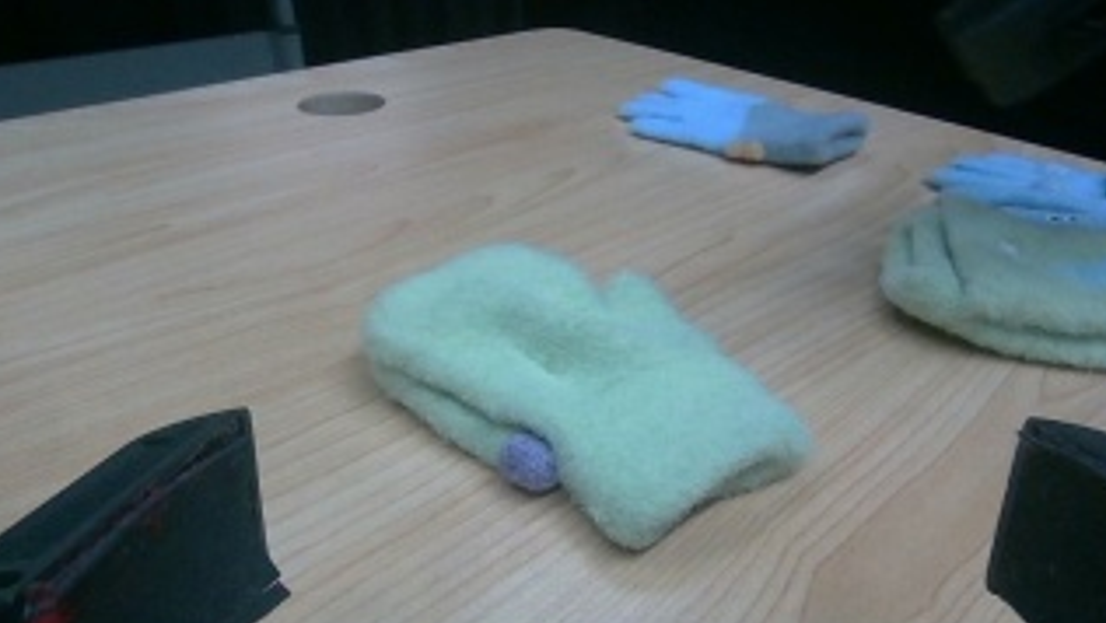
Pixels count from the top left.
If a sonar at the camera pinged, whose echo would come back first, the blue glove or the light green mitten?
the light green mitten

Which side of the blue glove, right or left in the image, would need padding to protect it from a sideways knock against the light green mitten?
left

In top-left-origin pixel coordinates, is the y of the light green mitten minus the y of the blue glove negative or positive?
positive

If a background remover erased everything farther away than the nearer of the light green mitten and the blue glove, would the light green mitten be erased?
no

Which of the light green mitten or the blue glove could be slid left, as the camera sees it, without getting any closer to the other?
the light green mitten

